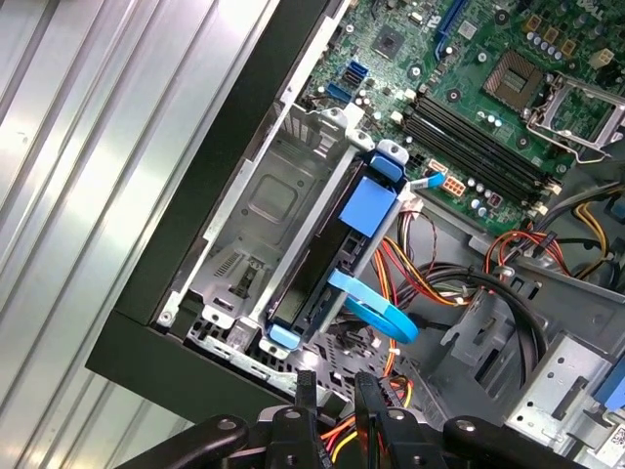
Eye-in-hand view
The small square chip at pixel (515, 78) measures four centimetres across.
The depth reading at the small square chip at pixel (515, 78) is thirty-three centimetres.
